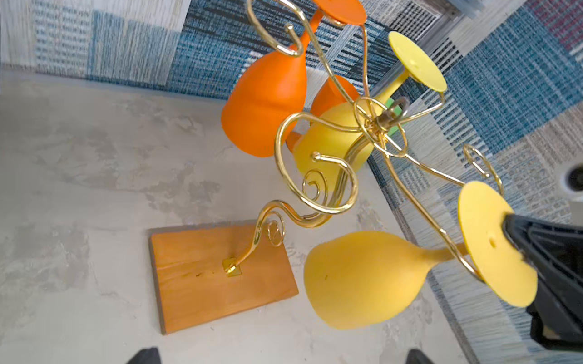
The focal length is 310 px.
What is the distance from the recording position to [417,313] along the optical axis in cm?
66.3

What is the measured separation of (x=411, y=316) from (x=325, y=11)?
1.984 ft

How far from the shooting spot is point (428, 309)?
693mm

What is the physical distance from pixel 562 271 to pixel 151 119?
547mm

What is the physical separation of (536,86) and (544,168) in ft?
0.496

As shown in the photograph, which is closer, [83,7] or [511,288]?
[511,288]

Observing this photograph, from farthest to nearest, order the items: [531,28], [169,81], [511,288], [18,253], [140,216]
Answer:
[531,28] → [169,81] → [140,216] → [18,253] → [511,288]

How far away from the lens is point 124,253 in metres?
0.390

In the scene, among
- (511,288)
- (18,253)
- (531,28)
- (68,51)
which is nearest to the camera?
(511,288)

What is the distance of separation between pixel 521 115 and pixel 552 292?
56.2 cm

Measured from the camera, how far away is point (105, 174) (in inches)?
16.87

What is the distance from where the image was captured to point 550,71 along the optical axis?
2.003ft

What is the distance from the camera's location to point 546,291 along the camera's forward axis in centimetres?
21.0

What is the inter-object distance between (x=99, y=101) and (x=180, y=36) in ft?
0.557

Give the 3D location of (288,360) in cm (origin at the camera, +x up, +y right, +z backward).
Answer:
(-24.9, -0.6, -44.6)

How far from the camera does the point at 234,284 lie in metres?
0.435

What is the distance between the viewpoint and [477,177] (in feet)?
2.341

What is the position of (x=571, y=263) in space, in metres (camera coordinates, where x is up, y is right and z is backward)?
(-0.054, 0.197, -0.223)

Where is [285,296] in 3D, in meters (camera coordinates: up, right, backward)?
(-0.169, -0.011, -0.477)

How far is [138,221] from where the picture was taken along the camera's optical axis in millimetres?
422

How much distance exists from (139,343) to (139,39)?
431 mm

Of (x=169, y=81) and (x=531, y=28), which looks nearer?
(x=169, y=81)
